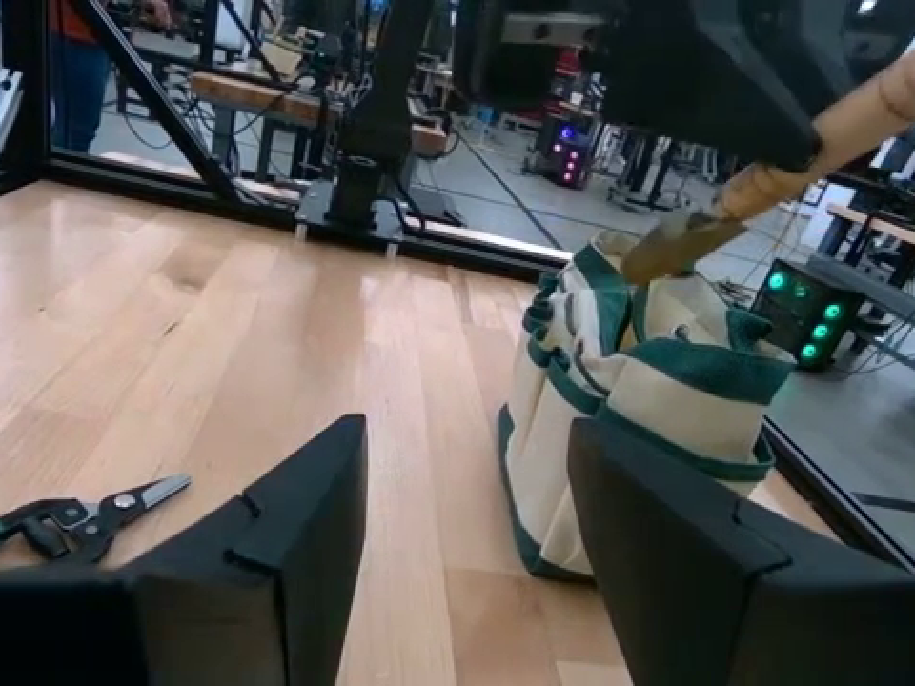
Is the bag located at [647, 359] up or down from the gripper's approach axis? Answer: Move the gripper down.
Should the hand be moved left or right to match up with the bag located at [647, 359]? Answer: It's right for the bag located at [647, 359].
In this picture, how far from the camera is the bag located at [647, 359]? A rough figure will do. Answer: Approximately 0.26 m.
